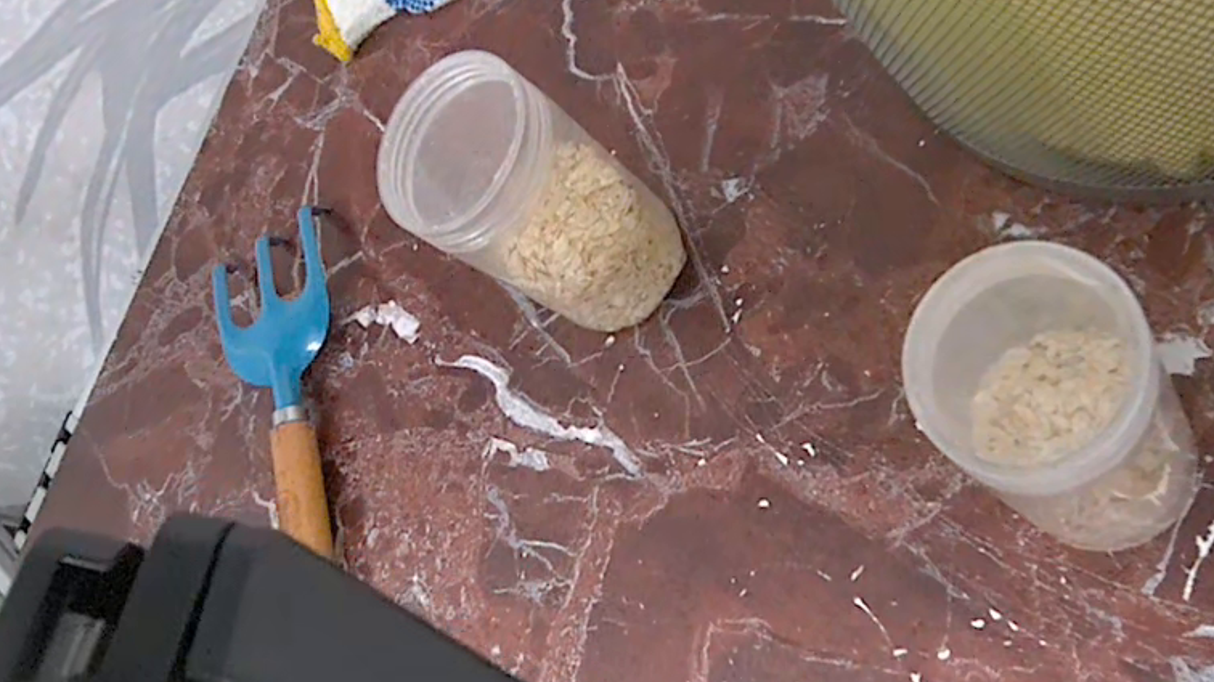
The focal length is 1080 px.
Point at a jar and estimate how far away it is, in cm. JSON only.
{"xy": [498, 180], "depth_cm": 36.1}
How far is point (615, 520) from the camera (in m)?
0.441
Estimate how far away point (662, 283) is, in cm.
44.3
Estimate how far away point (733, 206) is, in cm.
45.0
